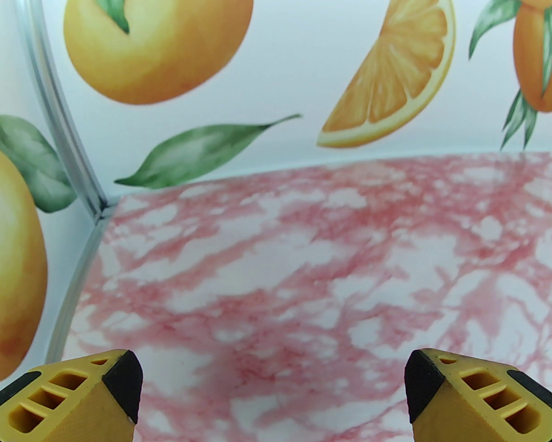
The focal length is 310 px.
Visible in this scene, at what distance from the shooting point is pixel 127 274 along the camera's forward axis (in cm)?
31.6

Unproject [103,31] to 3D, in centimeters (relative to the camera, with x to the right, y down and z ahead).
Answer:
(-23.5, -25.9, 30.0)

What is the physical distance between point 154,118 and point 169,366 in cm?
33.2

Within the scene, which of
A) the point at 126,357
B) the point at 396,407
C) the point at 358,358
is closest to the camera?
the point at 126,357

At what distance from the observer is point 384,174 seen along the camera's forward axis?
0.407 meters

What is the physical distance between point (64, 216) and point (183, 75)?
11.11 inches

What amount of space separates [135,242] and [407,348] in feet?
1.073

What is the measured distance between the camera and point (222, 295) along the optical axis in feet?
0.938

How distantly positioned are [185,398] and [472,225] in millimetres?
356

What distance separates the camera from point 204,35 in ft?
1.088

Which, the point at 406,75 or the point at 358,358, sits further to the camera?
the point at 406,75

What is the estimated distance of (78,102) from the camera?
362 mm

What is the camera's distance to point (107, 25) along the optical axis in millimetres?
296

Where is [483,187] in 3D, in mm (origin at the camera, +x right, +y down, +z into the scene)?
(301, -49, 363)

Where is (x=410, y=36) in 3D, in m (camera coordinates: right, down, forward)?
(0.191, -0.261, 0.338)

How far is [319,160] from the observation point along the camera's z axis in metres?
0.462

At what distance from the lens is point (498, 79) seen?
1.206ft

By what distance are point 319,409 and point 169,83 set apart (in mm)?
412

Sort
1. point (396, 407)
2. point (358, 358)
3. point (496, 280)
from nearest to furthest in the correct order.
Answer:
point (396, 407), point (358, 358), point (496, 280)

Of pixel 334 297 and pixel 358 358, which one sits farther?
pixel 334 297

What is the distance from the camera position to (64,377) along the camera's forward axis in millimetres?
65

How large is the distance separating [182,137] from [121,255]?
192 mm

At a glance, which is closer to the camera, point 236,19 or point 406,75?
point 236,19
